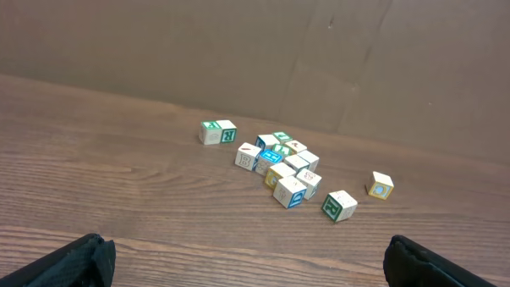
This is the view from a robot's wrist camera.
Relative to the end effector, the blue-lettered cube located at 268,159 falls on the right.
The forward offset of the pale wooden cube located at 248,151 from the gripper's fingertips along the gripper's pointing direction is 31.3 centimeters.
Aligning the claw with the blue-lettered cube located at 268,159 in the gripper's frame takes 4.3 centimeters right and 12.0 centimeters down.
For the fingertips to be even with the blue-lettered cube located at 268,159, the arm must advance 29.9 centimeters.
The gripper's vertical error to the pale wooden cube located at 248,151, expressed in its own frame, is 11.3 centimeters down.
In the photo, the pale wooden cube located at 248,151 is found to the right of the gripper.
